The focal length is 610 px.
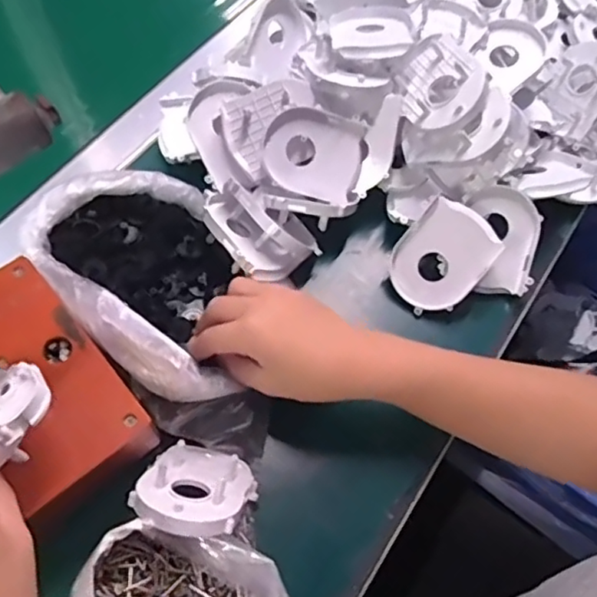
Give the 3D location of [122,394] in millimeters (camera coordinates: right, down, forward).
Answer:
(-107, 58, 372)

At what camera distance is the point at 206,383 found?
39.6 cm

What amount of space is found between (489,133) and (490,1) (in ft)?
0.658

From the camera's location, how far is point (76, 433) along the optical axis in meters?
0.352

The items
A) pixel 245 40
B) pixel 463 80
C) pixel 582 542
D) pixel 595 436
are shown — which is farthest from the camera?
pixel 582 542

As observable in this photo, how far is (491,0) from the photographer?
573 mm

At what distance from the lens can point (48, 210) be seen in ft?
1.463

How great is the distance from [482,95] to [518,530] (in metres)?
0.414

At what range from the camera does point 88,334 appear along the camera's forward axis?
0.405m

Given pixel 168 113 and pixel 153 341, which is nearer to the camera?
pixel 153 341

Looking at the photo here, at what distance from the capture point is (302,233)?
498mm

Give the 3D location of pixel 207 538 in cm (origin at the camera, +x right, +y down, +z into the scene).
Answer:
(-5.1, 13.6, 34.6)

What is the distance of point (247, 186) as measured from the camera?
495mm

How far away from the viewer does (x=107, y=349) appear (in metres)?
0.405

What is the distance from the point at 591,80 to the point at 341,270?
0.915ft

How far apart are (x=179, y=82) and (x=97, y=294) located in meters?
0.222

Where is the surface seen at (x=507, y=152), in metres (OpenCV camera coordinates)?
(0.161, -0.112, 0.469)

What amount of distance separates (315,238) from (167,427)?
0.624 feet

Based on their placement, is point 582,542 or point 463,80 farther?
point 582,542

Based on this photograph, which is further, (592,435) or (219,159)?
(219,159)

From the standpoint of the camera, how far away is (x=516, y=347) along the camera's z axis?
2.914ft

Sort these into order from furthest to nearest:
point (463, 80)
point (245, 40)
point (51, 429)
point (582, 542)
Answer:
point (582, 542)
point (245, 40)
point (463, 80)
point (51, 429)

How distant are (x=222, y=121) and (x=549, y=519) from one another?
0.483 metres
